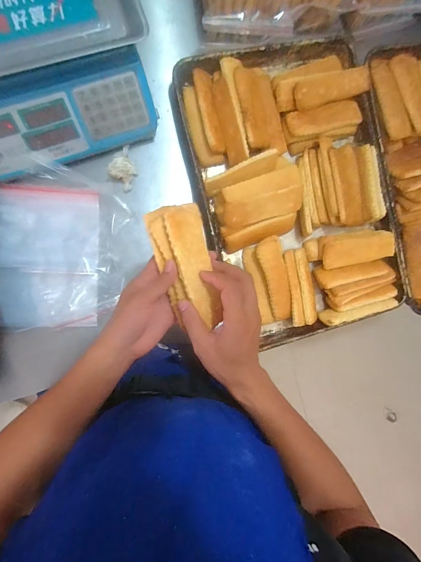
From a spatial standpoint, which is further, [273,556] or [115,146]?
[115,146]

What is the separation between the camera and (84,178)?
593mm

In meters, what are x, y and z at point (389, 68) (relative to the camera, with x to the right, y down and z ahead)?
(0.391, -0.465, 0.659)

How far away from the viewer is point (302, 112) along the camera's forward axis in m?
0.632

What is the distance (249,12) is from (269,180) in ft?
1.024

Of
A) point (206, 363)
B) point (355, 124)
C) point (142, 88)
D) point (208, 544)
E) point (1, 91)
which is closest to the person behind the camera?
point (208, 544)

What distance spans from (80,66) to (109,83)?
5.0 centimetres

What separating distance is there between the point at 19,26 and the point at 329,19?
1.942ft

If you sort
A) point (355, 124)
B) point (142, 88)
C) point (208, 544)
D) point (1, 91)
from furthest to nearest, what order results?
point (355, 124), point (142, 88), point (1, 91), point (208, 544)

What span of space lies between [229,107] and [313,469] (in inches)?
24.44

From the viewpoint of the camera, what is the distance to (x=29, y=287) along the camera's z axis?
58.9 cm

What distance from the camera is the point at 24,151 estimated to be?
539 millimetres

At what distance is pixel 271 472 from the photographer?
31.3 centimetres

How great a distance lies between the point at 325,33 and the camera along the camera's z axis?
65.8cm

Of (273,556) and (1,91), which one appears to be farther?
(1,91)

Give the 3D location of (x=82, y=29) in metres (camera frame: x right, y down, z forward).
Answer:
(-0.206, -0.406, 0.487)

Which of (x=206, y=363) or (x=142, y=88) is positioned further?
(x=142, y=88)

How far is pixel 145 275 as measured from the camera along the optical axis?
39.3 centimetres

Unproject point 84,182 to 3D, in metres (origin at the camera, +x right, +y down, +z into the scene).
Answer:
(-0.248, -0.194, 0.594)

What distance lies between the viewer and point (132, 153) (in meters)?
0.617

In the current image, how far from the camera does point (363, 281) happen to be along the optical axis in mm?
645

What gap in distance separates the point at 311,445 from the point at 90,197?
570 millimetres

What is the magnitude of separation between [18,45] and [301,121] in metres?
0.513
